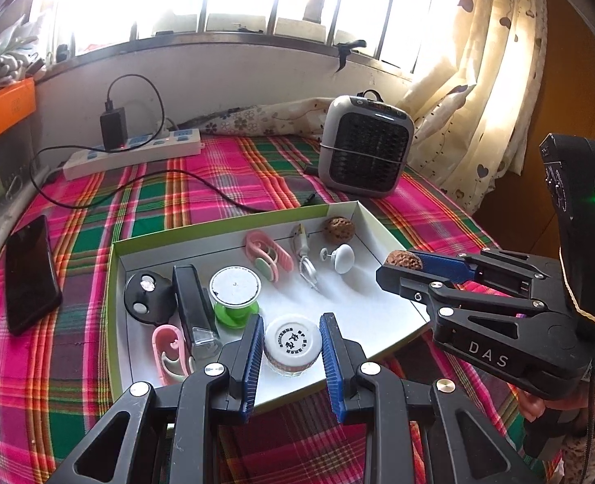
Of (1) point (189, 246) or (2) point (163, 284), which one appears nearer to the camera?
(2) point (163, 284)

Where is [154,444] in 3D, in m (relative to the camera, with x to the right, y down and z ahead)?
(-0.043, 0.060, 0.048)

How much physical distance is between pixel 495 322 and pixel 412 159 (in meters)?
0.752

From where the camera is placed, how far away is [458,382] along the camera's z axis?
157mm

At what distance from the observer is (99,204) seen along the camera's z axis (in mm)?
244

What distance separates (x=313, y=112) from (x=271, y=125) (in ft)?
0.289

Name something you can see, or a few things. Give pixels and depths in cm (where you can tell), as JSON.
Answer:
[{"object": "white printed lid", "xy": [291, 340], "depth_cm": 10.6}, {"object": "white tray", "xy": [111, 288], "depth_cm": 13.6}, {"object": "phone", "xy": [29, 274]}]

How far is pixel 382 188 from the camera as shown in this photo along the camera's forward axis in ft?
1.071

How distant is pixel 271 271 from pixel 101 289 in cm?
15.2

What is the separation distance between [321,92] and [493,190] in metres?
0.799

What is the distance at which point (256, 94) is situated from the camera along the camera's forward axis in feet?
1.500

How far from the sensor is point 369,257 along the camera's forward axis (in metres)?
0.249

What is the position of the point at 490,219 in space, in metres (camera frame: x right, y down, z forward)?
(0.794, -0.104, 0.812)

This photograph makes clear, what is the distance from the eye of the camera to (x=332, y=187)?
1.111 ft

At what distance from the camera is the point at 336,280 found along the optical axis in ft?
0.714

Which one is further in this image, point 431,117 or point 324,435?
point 431,117

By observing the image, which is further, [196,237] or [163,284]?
[196,237]

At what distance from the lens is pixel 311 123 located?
0.466m
